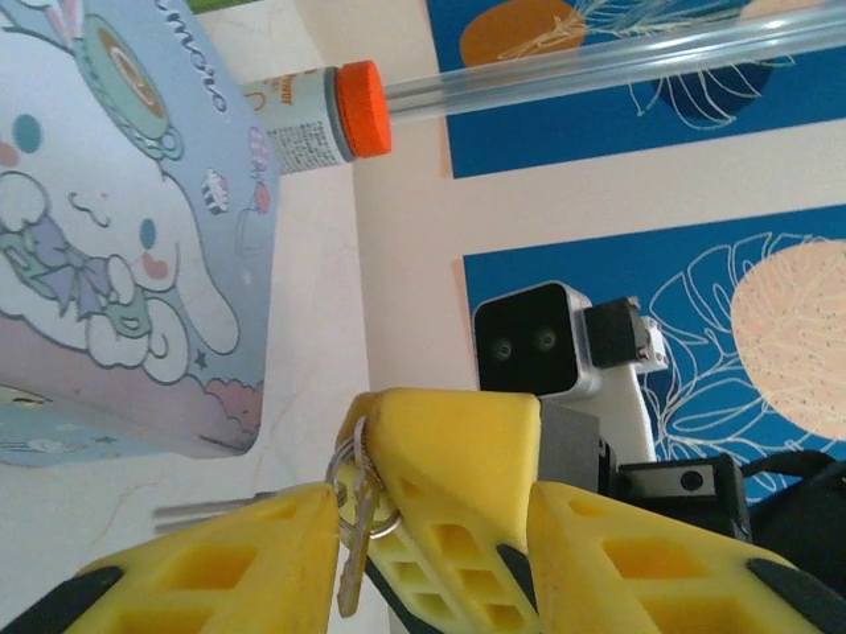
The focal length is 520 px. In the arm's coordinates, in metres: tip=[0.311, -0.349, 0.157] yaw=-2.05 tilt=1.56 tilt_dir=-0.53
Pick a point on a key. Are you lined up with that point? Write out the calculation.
Key: at (356, 536)
Spot straight below the gripper: (88, 549)
Gap right in the picture ~ 0.018 m
Gap up in the picture ~ 0.011 m
Picture right, in the arm's axes = (cos(yaw), sin(yaw)) = (cos(-2.05), sin(-2.05)) = (-0.461, -0.887)
Picture up, in the arm's axes = (-sin(yaw), cos(yaw)) = (0.887, -0.461)
Move = gap right * picture right + gap up * picture up = 0.018 * (-0.461, -0.887) + 0.011 * (0.887, -0.461) = (0.001, -0.021) m
Goal = tip + move = (0.311, -0.349) + (0.001, -0.021) = (0.312, -0.370) m
Distance to move = sqrt(0.001**2 + (-0.021)**2) = 0.021 m
Lined up (within 0.02 m)? 0.021 >= 0.02, so no
